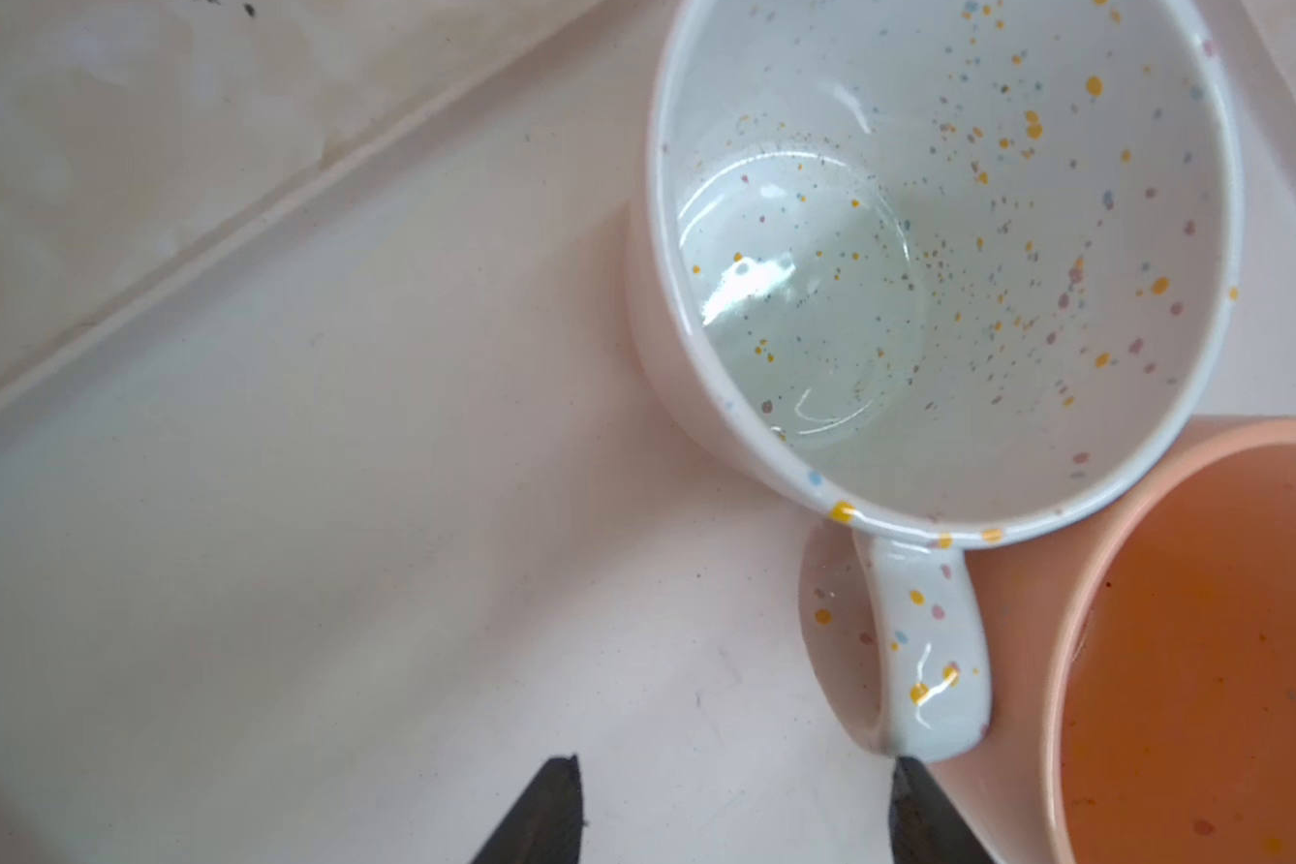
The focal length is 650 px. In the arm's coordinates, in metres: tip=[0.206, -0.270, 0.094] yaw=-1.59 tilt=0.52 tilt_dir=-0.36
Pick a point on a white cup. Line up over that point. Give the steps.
White cup: pixel (932, 252)
Spot straight below the gripper: (669, 625)
Error right in the image ≈ 0.068 m
Error up in the image ≈ 0.092 m
Image right, in the arm's axes = (cos(yaw), sin(yaw)) = (cos(-1.59), sin(-1.59)) = (-0.019, -1.000)
Image up, in the arm's axes = (-sin(yaw), cos(yaw)) = (1.000, -0.019)
Move = error right · image right + error up · image up = 0.068 · (-0.019, -1.000) + 0.092 · (1.000, -0.019) = (0.091, -0.070) m
Target = tip + move = (0.206, -0.270) + (0.091, -0.070) = (0.297, -0.340) m
Length of the move = √(0.091² + (-0.070)²) = 0.115 m
Lined up already (within 0.02 m)? 0.115 ≥ 0.02, so no
